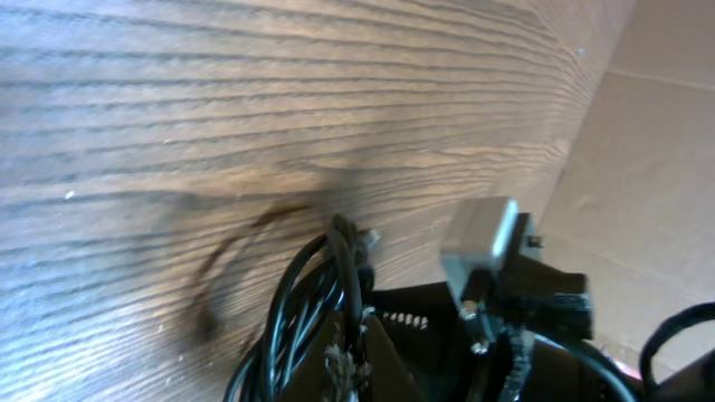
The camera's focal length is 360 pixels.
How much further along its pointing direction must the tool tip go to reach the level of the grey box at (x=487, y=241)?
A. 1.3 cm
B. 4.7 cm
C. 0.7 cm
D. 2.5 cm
B
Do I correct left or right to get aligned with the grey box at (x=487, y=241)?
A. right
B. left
A
